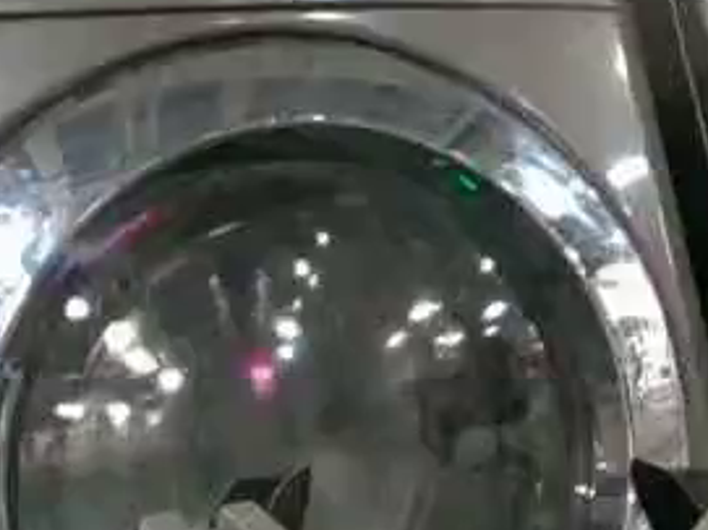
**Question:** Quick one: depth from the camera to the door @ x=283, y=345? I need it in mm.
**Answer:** 602 mm

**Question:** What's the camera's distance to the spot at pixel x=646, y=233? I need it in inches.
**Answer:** 27.3 in

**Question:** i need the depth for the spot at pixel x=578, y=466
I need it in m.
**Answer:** 0.645 m

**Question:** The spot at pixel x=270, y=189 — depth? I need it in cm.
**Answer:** 60.7 cm

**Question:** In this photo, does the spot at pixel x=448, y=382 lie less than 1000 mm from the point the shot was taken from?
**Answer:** Yes

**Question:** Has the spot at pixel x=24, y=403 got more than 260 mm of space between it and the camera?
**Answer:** Yes

